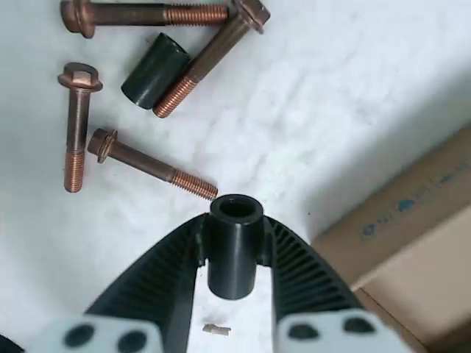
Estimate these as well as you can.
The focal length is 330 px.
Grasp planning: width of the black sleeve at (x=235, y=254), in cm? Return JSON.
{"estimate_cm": 2.7}
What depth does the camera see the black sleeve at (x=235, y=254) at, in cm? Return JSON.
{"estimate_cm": 12.2}
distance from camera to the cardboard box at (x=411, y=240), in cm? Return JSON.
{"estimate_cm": 15.5}
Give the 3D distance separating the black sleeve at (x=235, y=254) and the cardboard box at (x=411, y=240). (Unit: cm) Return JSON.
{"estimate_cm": 8.7}
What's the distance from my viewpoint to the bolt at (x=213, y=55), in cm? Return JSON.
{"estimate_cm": 15.2}
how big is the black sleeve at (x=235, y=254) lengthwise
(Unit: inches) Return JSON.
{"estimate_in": 1.6}
